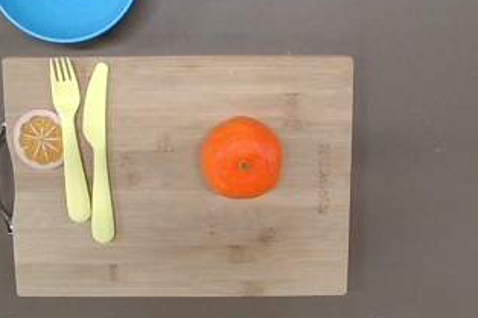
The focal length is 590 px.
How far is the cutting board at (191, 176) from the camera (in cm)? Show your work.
Physical size ≈ 32.0 cm
Endpoints: (14, 176), (349, 176)
Apparent size = 349 − 14 = 335 px
Depth = focal length × physical size ÷ apparent size = 590 × 32.0 ÷ 335 = 56.4 cm
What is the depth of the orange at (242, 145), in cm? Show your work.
Physical size ≈ 7.2 cm
Endpoints: (242, 116), (242, 198)
Apparent size = 198 − 116 = 82 px
Depth = focal length × physical size ÷ apparent size = 590 × 7.2 ÷ 82 = 51.8 cm
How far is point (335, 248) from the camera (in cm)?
57.5
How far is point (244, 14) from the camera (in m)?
0.556
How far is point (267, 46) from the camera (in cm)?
56.0
